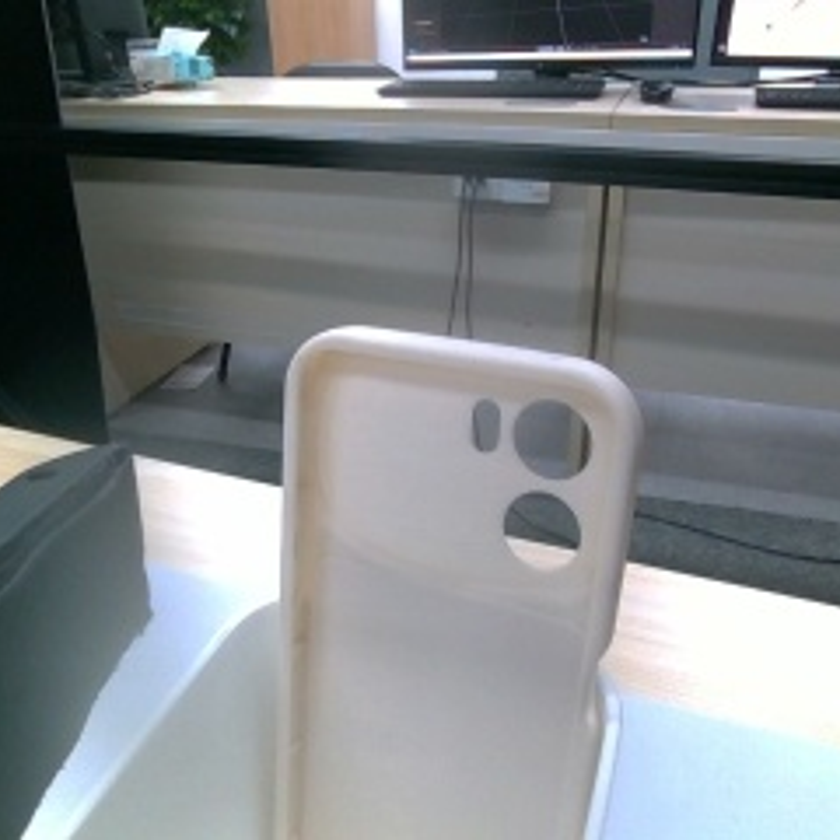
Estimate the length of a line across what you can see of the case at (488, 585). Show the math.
Actual span: about 8.1 cm
Edges: (281, 581), (617, 588)
Span in pixels = sqrt((617 - 281)^2 + (588 - 581)^2) = 336 px
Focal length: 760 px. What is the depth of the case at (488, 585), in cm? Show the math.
Distance from the camera = focal length * actual span / span in pixels = 760 * 8.1 / 336 = 18.3 cm
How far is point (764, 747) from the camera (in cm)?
26.5
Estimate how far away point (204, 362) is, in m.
2.16
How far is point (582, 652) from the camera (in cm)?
17.2
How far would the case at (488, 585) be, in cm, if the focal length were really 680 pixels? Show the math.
Distance from the camera = focal length * actual span / span in pixels = 680 * 8.1 / 336 = 16.4 cm
